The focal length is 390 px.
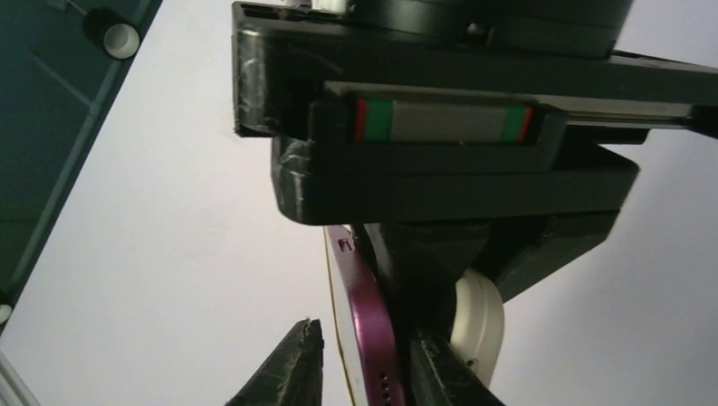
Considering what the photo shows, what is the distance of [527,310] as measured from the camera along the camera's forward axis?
40.7 cm

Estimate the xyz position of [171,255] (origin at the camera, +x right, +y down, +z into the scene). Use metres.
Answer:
(-0.280, 0.079, 0.581)

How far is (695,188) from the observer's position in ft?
1.184

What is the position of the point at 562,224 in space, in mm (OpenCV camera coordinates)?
(41, 4, 80)

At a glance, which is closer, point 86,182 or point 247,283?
point 247,283

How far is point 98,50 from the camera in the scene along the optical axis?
6.401 ft

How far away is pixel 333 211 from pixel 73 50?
2398 millimetres

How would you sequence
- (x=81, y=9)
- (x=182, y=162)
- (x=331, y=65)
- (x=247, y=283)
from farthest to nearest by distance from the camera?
(x=81, y=9)
(x=182, y=162)
(x=247, y=283)
(x=331, y=65)

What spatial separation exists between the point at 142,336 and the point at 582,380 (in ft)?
1.947

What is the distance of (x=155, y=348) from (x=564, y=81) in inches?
26.31

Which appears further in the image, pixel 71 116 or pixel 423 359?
pixel 71 116

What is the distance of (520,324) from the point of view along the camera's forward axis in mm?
410

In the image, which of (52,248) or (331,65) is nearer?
(331,65)

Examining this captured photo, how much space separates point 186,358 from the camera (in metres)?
0.565

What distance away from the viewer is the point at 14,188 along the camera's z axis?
1.882 metres

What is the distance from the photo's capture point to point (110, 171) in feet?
2.074

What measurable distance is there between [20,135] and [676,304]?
2429mm

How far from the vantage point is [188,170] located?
1.889 feet

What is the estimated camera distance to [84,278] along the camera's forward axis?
0.644 metres

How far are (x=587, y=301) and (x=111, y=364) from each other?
2.234 feet

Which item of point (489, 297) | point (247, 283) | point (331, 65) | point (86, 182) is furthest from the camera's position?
point (86, 182)

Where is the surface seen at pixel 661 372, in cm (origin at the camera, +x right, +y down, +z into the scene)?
(28.3, 15.9, 36.8)

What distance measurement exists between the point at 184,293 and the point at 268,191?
204 millimetres
